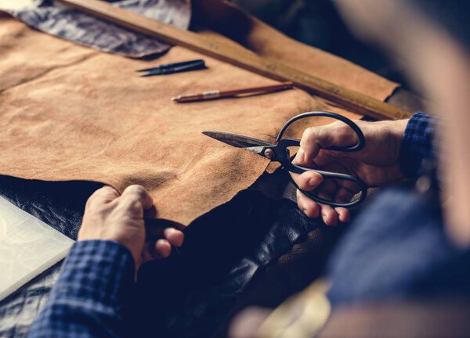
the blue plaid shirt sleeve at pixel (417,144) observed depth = 837 millimetres
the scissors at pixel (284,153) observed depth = 840 millimetres
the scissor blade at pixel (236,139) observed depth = 865 millimetres
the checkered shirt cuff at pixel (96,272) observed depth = 702 millimetres
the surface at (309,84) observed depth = 1026 millimetres
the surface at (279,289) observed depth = 776 millimetres
